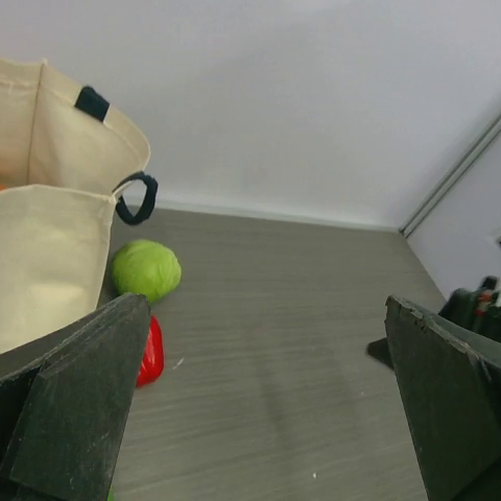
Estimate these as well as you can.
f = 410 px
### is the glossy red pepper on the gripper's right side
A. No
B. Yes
A

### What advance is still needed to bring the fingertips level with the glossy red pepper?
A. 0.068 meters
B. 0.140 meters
B

